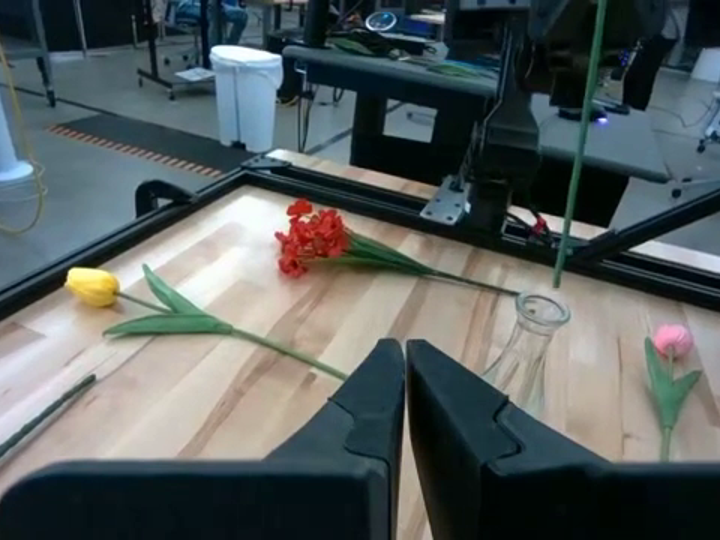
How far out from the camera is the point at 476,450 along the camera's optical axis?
2.38 inches

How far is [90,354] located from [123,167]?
2.784 m

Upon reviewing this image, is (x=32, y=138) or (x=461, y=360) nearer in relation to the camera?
(x=461, y=360)

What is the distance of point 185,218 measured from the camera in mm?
637

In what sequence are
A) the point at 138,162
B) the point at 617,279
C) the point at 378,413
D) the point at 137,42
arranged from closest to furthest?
the point at 378,413, the point at 617,279, the point at 138,162, the point at 137,42

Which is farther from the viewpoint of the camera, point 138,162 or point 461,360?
point 138,162

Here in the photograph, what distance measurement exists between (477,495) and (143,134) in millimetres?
3732

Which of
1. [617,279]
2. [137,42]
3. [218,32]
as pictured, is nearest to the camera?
[617,279]

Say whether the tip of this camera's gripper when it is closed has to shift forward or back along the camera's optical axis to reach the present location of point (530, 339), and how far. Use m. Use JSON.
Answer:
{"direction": "forward", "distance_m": 0.225}

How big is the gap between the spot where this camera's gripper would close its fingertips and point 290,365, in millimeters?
334

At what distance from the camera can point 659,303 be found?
592 mm

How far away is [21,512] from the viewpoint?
0.117 ft

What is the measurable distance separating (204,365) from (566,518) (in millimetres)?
410

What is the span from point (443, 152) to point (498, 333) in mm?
594

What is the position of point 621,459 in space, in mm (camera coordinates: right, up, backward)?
(206, -149, -378)

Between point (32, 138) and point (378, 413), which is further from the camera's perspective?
point (32, 138)

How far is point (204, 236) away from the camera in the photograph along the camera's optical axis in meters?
0.602

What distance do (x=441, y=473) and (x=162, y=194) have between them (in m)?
0.635

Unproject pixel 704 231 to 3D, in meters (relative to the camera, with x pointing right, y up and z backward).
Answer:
(2.029, 0.226, -2.834)

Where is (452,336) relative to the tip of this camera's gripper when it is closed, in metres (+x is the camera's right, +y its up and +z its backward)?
(0.083, -0.047, -0.380)

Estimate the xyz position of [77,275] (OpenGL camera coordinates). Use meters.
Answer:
(-0.263, -0.005, -0.451)

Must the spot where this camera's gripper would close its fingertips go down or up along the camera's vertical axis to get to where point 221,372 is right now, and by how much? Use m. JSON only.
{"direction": "down", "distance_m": 0.067}

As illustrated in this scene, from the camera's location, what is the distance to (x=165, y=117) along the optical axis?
3.685 metres

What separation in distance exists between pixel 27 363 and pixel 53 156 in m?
3.016

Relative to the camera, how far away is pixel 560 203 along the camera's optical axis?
3.018ft

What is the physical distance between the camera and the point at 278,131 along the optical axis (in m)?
3.590

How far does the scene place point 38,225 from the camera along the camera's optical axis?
2.207 meters
